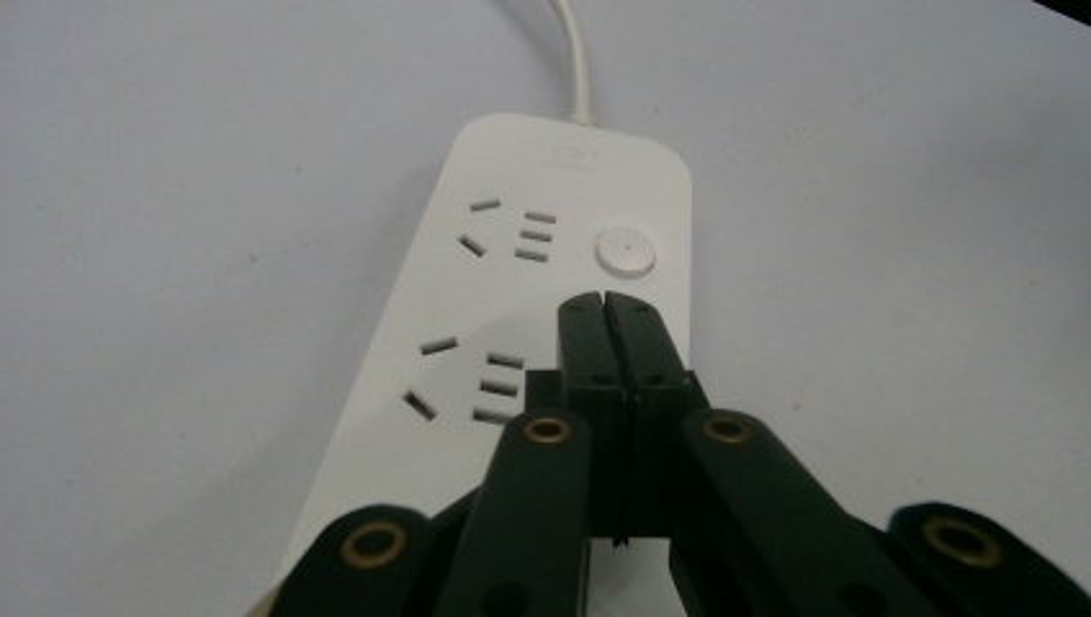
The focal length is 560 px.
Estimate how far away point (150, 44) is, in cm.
20.9
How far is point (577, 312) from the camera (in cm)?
9.5
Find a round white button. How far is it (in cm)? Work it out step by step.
Location: (623, 245)
Endpoints: (598, 254), (654, 254)
Span in pixels = 654 - 598 = 56 px
Real span ≈ 1.4 cm
Depth = focal length * real span / span in pixels = 560 * 1.4 / 56 = 14.0 cm
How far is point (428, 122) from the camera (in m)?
0.20
